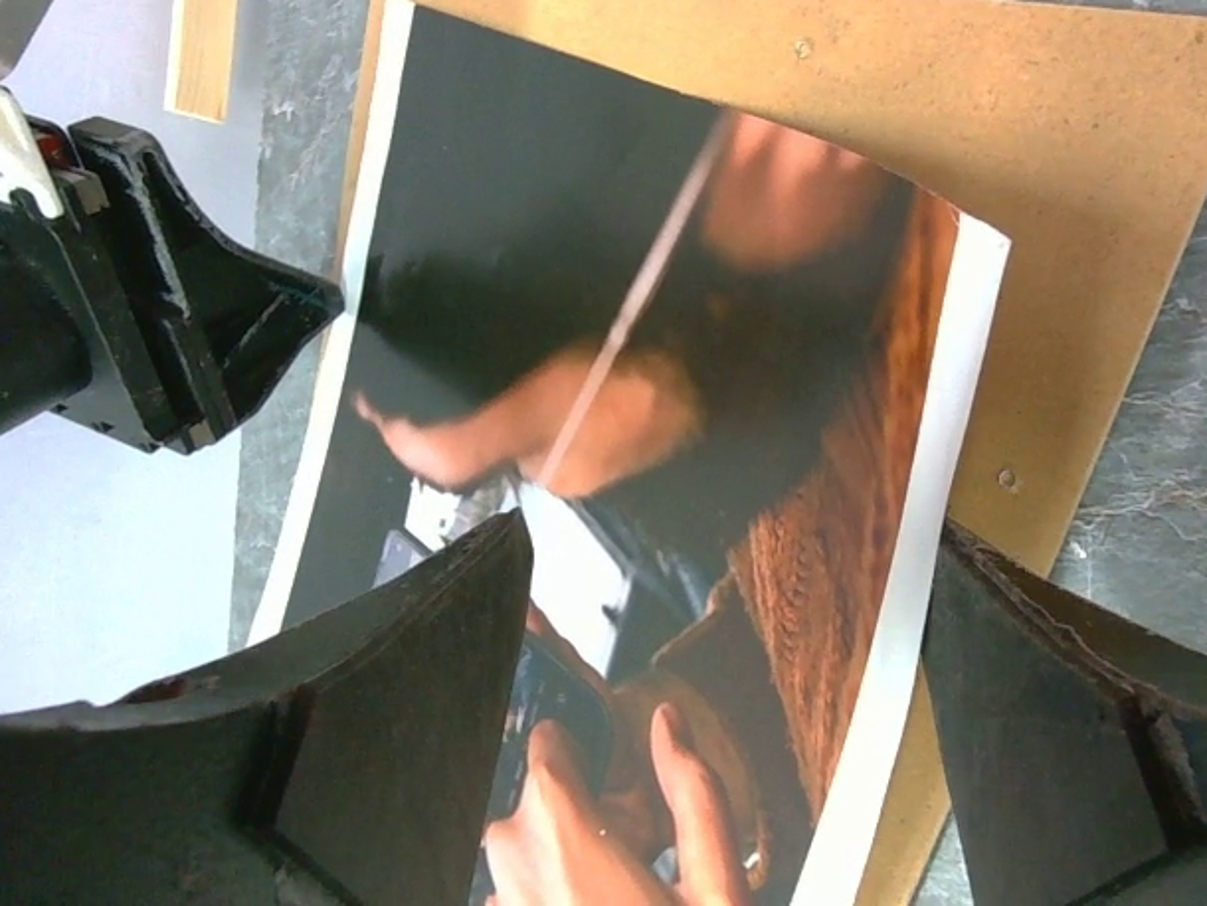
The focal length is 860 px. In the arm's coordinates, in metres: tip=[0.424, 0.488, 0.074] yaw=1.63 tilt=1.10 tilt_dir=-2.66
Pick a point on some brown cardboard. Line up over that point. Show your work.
Brown cardboard: at (1053, 113)
Going straight down, the gripper lands at: (867, 520)
Gap right in the image ≈ 0.044 m
Gap up in the image ≈ 0.081 m
Image right, in the arm's axes = (cos(yaw), sin(yaw)) = (cos(1.63), sin(1.63)) = (-0.059, 0.998)
Image up, in the arm's axes = (-sin(yaw), cos(yaw)) = (-0.998, -0.059)
Move = gap right × image right + gap up × image up = 0.044 × (-0.059, 0.998) + 0.081 × (-0.998, -0.059) = (-0.083, 0.039) m
Goal = tip + move = (0.424, 0.488) + (-0.083, 0.039) = (0.341, 0.527) m
Distance to move = √((-0.083)² + 0.039²) = 0.092 m
Lined up already (within 0.02 m)? 0.092 ≥ 0.02, so no
